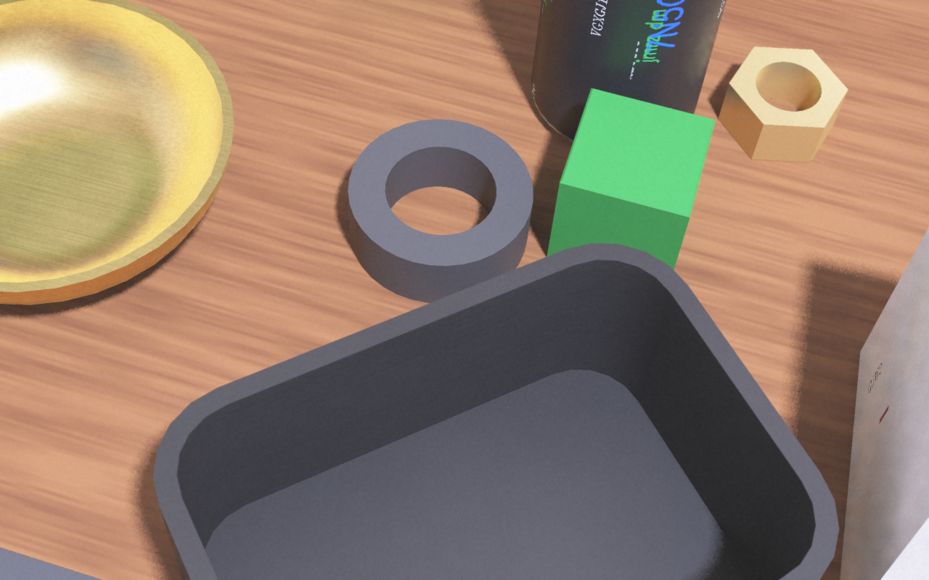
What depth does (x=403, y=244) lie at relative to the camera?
0.391m

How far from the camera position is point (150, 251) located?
371 mm

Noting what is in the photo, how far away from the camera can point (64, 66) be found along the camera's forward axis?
43.1 centimetres

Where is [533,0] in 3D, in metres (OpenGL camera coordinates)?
(0.023, 0.098, -0.473)

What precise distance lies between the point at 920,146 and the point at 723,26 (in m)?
0.076

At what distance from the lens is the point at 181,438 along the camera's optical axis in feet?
1.026

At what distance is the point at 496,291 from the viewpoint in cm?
33.9

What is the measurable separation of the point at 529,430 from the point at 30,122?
0.594ft

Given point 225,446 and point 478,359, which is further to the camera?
point 478,359

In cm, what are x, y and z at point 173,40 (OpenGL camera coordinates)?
(-8.6, 7.4, -41.7)

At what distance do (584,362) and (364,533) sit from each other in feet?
0.254

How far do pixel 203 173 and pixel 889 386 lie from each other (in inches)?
7.81

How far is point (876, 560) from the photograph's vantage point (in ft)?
1.076

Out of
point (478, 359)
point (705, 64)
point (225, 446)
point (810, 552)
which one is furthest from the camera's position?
point (705, 64)

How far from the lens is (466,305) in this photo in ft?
1.103

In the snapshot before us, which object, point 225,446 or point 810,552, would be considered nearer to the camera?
point 810,552

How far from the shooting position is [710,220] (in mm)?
425

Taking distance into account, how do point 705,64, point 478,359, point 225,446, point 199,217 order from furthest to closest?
point 705,64 → point 199,217 → point 478,359 → point 225,446

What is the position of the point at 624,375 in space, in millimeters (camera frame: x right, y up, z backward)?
(44, -24, -384)

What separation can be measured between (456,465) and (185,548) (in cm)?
9.3

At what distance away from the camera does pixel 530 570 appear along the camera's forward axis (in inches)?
14.02

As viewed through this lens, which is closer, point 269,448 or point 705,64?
point 269,448

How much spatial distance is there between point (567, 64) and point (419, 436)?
0.389 ft
